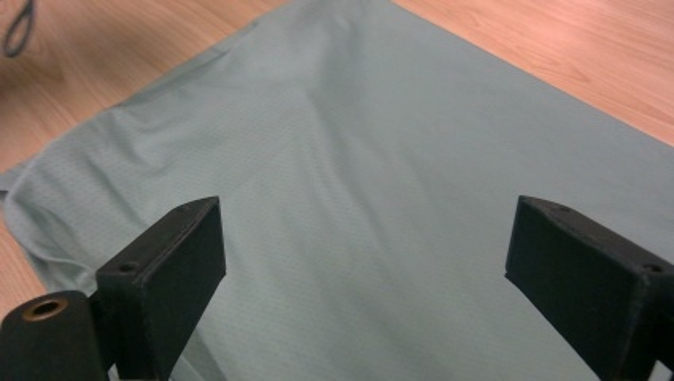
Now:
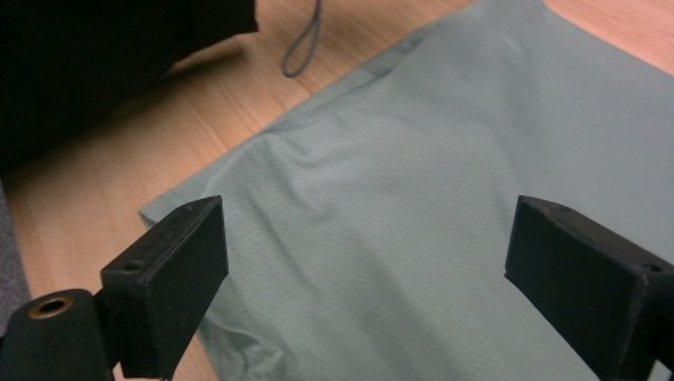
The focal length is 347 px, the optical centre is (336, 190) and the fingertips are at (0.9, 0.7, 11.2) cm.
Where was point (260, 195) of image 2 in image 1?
[97, 156]
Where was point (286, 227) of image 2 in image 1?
[124, 181]
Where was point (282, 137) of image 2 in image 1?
[126, 110]
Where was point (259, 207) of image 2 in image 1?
[96, 165]
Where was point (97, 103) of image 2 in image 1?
out of view
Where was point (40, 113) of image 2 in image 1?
out of view
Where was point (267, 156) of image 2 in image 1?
[110, 125]
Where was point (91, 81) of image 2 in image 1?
out of view
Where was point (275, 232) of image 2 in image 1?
[112, 185]
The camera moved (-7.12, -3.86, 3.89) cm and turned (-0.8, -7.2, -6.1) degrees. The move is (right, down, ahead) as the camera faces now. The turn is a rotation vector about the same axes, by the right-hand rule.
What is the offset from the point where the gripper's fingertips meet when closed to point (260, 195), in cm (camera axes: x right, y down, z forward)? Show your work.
Match in image 1: (97, 156)
Lens distortion: small
With the camera's turn undone = (97, 156) rotated by (0.8, 7.2, 6.1) degrees = (161, 133)
Shift in x = 161 - 260 = -99 px
Pixels from centre = 161 - 336 = -175 px
Depth = (focal length · move right - pixels from centre · move ahead) / shift = (347 · (-7.12) - (-175) · 3.89) / (-99) = (-2470.64 - (-680.75)) / (-99) = -1789.89 / (-99) = 18.1 cm
Right of the camera = (x - centre x) · depth / focal length = (260 - 336) · 18.1 / 347 = -4.0 cm
Down from the camera = (y - centre y) · depth / focal length = (195 - 190) · 18.1 / 347 = 0.3 cm
Offset = (right, down, depth) - fingertips = (-4.0, 0.3, 18.1) - (0.9, 0.7, 11.2) = (-4.9, -0.4, 6.9) cm
Between the fingers? no
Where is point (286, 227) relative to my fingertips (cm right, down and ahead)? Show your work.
Match in image 1: (124, 181)
Lens distortion: small
With the camera's turn undone = (124, 181) rotated by (0.8, 7.2, 6.1) degrees = (182, 158)
Shift in x = 182 - 286 = -104 px
Pixels from centre = 182 - 336 = -154 px
Depth = (focal length · move right - pixels from centre · move ahead) / shift = (347 · (-7.12) - (-154) · 3.89) / (-104) = (-2470.64 - (-599.06)) / (-104) = -1871.58 / (-104) = 18.0 cm
Right of the camera = (x - centre x) · depth / focal length = (286 - 336) · 18.0 / 347 = -2.6 cm
Down from the camera = (y - centre y) · depth / focal length = (227 - 190) · 18.0 / 347 = 1.9 cm
Offset = (right, down, depth) - fingertips = (-2.6, 1.9, 18.0) - (0.9, 0.7, 11.2) = (-3.5, 1.2, 6.8) cm
Between the fingers? no
